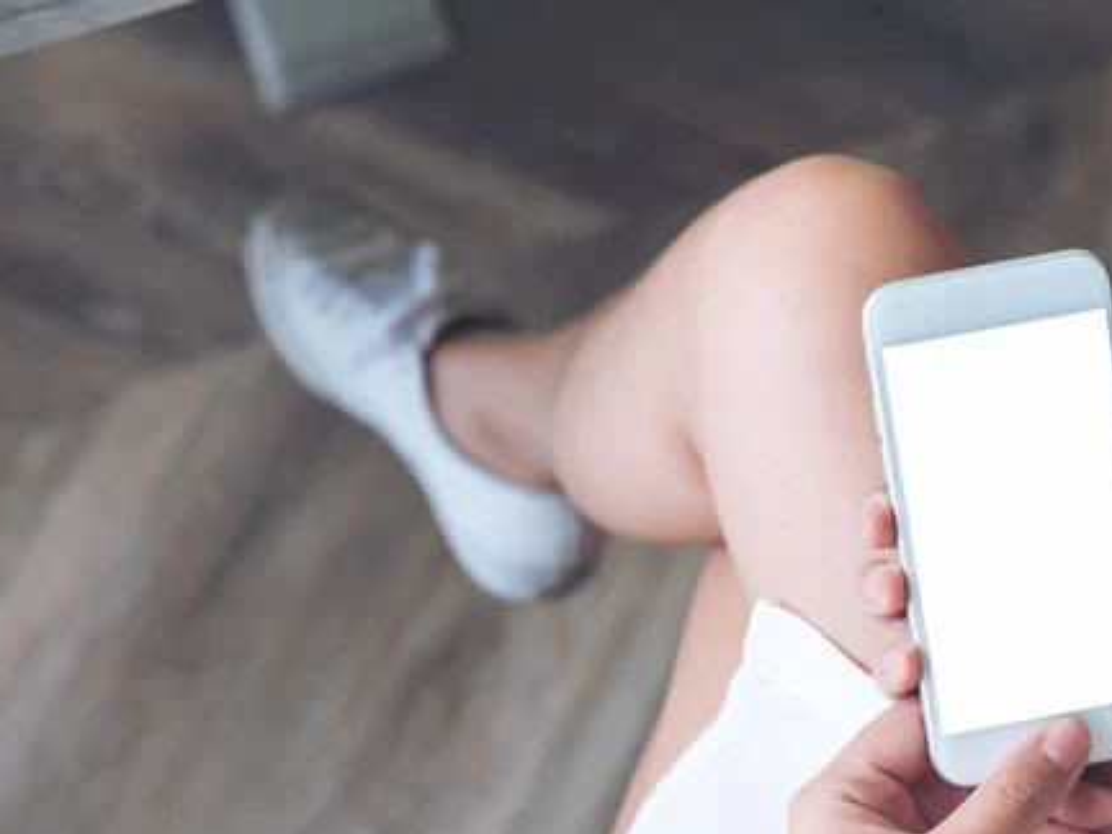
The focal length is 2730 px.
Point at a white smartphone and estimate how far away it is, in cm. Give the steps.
Location: (1018, 508)
Edge pixels: (982, 266), (1095, 760)
Size in pixels = √((1095 - 982)² + (760 - 266)²) = 507 px
True size ≈ 14.4 cm
Distance from the camera = focal length · true size / size in pixels = 2730 · 14.4 / 507 = 77.5 cm
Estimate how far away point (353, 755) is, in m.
1.221
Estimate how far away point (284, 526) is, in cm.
126.0
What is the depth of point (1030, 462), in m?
0.777
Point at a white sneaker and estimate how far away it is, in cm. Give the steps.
Location: (379, 379)
Edge pixels: (276, 204), (549, 590)
Size in pixels = √((549 - 276)² + (590 - 204)²) = 473 px
True size ≈ 20.4 cm
Distance from the camera = focal length · true size / size in pixels = 2730 · 20.4 / 473 = 117.7 cm
